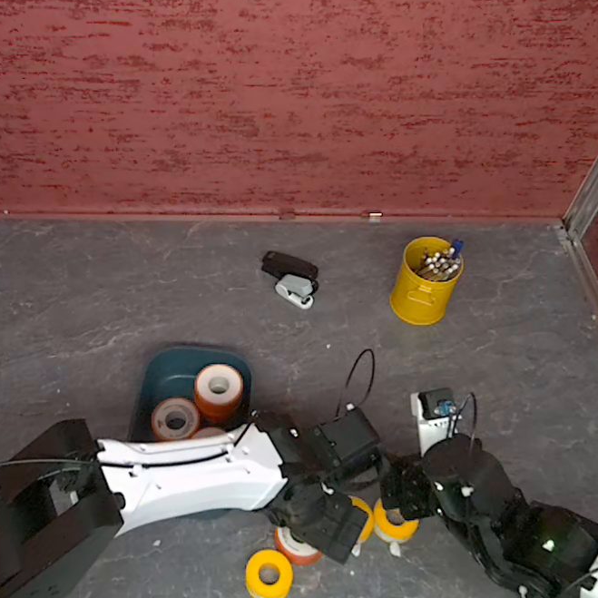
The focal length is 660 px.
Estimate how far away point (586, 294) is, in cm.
116.6
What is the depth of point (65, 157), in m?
1.169
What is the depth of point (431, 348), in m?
1.059
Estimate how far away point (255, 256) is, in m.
1.181
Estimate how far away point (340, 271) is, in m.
1.151
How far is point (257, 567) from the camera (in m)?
0.824
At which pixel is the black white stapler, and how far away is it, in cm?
(297, 284), 109.3 cm
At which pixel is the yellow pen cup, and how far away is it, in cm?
(430, 268), 94.4 cm
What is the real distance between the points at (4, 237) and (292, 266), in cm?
53.0
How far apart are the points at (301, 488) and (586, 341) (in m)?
0.706
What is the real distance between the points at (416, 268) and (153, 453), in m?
0.614
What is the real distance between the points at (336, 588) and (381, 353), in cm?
37.0
